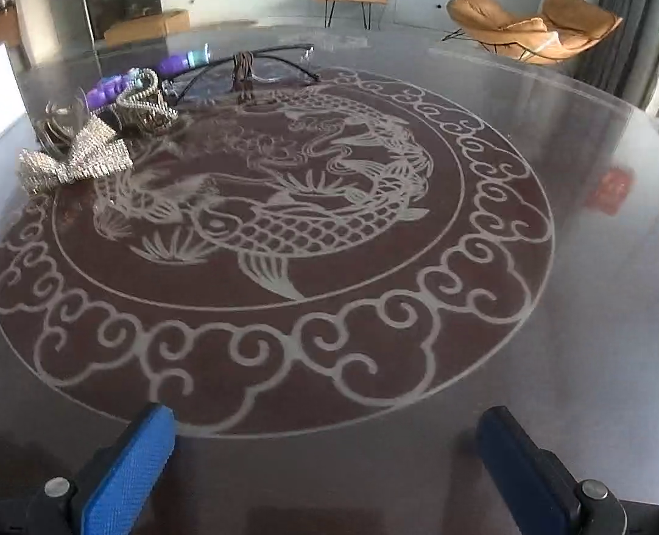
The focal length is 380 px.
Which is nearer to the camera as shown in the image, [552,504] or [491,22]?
[552,504]

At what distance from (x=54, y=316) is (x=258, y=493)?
11.7cm

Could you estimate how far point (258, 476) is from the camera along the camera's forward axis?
99mm

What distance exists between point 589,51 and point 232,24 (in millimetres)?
2511

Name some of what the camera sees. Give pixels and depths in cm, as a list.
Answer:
- dark glossy tabletop [621, 224]: 19.1 cm
- rhinestone bow [75, 165]: 18.4 cm
- dragon-and-fish medallion [273, 244]: 16.1 cm

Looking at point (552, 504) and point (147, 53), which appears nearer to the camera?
point (552, 504)

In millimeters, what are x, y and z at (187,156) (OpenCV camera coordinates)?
(-85, -68, 209)

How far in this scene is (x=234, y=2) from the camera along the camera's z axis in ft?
7.366

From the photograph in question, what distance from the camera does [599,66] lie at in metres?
1.730

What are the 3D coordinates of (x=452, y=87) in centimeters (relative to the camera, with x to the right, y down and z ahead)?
(11.1, -16.6, 30.3)

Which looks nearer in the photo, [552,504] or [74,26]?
[552,504]

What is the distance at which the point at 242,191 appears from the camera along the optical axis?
18.6cm

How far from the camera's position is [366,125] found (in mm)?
237

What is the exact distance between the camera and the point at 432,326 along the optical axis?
0.136 meters

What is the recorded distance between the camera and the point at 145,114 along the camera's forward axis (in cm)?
22.8

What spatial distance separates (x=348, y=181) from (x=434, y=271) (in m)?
0.069

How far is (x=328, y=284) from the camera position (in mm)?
148

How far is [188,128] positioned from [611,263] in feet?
0.909
